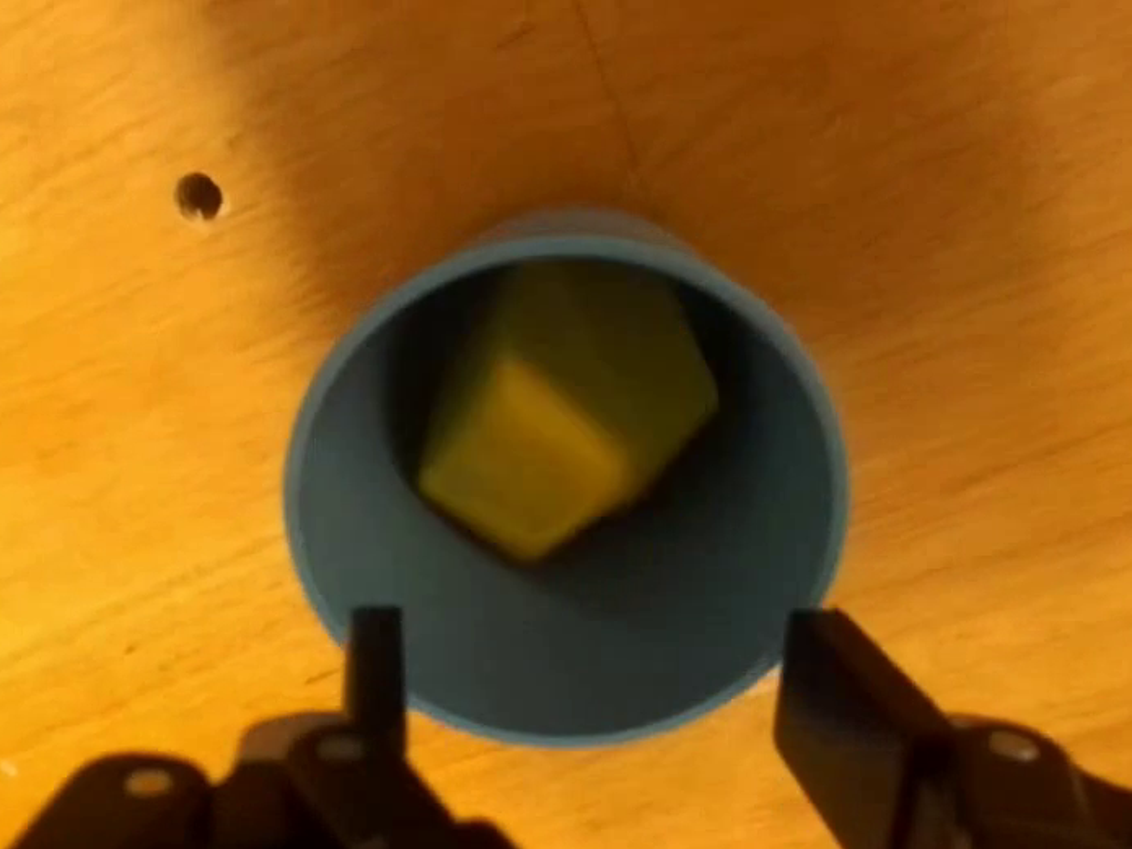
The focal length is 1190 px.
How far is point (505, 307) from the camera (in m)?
0.21
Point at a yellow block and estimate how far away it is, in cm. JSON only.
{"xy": [538, 460], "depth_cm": 21.7}
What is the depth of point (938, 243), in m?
0.22
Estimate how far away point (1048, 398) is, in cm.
22.9
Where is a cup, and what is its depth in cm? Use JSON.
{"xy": [339, 486], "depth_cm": 19.8}
